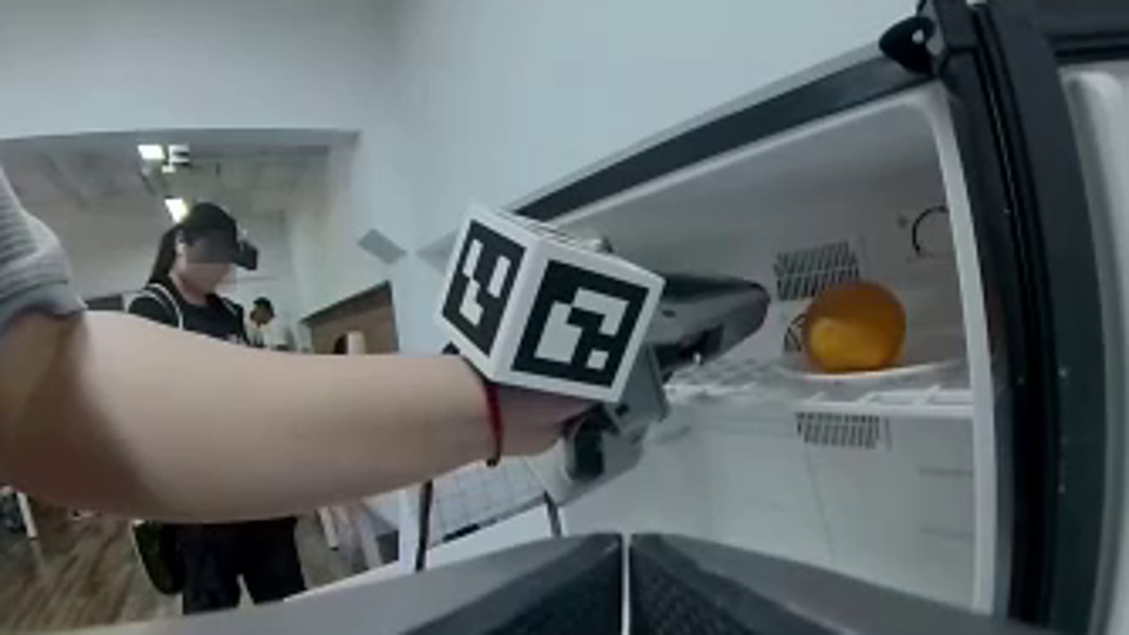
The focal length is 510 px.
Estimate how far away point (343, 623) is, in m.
0.065
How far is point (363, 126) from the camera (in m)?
2.419
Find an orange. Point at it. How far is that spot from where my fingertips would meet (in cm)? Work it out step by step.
Where the fingertips would meet: at (586, 529), depth ≈ 10.7 cm
Orange: at (856, 322), depth ≈ 31.7 cm
Forward = object depth - fingertip depth = 31.7 - 10.7 = 21.0 cm
Right of the fingertips ≈ 16.3 cm
Down from the fingertips ≈ -3.1 cm
Total distance = √(forward² + right² + down²) = √(21.0² + 16.3² + (-3.1)²) = 26.8 cm
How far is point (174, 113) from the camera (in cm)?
184.8
